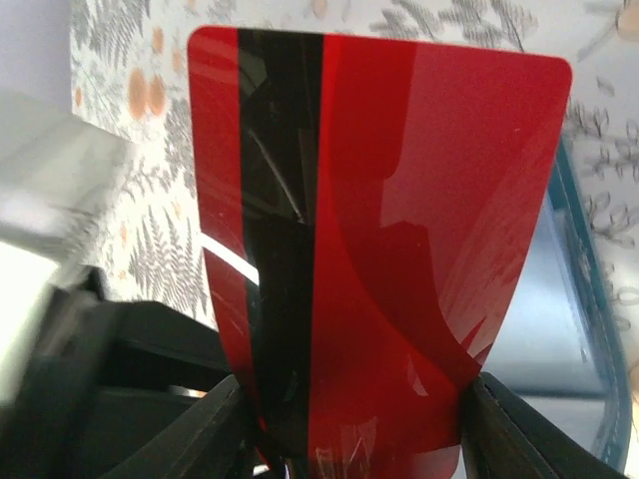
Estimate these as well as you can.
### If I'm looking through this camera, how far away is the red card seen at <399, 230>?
Approximately 64 mm

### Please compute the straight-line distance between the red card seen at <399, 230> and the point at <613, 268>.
Approximately 89 mm

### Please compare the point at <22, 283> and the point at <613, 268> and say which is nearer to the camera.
The point at <22, 283>

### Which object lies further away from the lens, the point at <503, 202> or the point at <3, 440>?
The point at <3, 440>

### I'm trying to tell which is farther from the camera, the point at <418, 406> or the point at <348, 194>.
The point at <418, 406>

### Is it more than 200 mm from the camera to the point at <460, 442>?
No

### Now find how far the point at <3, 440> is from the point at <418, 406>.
Approximately 85 mm

